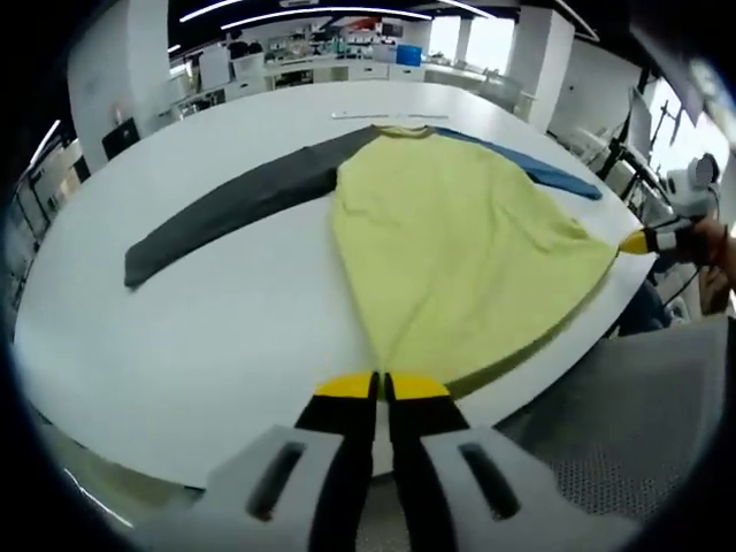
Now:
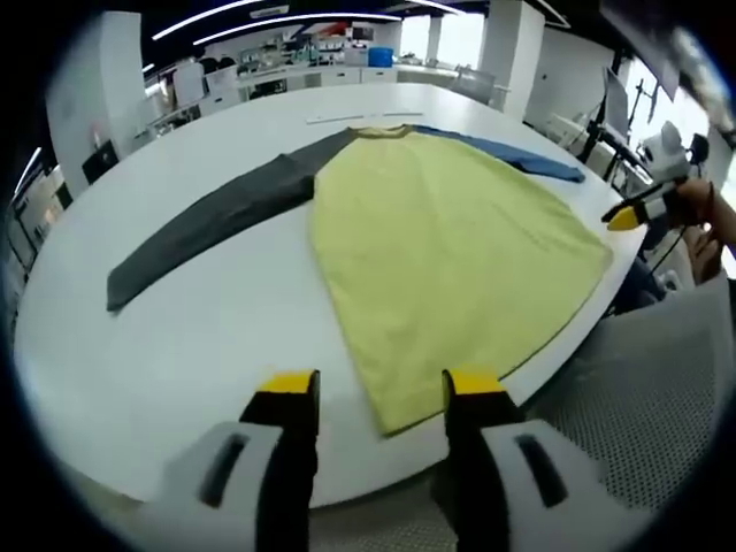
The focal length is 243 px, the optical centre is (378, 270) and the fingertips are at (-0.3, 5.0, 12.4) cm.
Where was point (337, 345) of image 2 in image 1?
[347, 337]
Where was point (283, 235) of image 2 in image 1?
[304, 224]
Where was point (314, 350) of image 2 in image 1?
[324, 340]
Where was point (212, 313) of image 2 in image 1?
[229, 296]
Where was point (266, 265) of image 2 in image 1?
[286, 252]
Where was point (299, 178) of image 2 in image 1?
[322, 170]
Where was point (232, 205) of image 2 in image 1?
[257, 191]
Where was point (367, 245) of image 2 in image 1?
[383, 242]
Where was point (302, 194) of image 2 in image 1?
[325, 186]
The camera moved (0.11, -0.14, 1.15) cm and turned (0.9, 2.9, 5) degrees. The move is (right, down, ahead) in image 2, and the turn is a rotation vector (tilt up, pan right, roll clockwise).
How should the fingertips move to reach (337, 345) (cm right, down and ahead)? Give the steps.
In image 1: (347, 337)
Lens distortion: small
Without the rotation = (347, 337) rotated by (-0.9, -2.9, -5) degrees = (340, 345)
Disparity in x = 340 - 337 = 3 px, too small to triangulate
Depth ~ 16.2 cm
Right of the camera ~ -2.9 cm
Down from the camera ~ 5.2 cm
Offset = (right, down, depth) - fingertips = (-2.9, 5.2, 16.2) - (-0.3, 5.0, 12.4) = (-2.6, 0.2, 3.8) cm
Would the fingertips close on that exact spot? no
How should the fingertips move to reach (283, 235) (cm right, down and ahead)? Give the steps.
In image 1: (304, 224)
Lens distortion: small
Without the rotation = (304, 224) rotated by (-0.9, -2.9, -5) degrees = (287, 234)
Disparity in x = 287 - 283 = 4 px, too small to triangulate
Depth ~ 22.8 cm
Right of the camera ~ -9.5 cm
Down from the camera ~ -3.5 cm
Offset = (right, down, depth) - fingertips = (-9.5, -3.5, 22.8) - (-0.3, 5.0, 12.4) = (-9.2, -8.5, 10.4) cm
Would the fingertips close on that exact spot? no
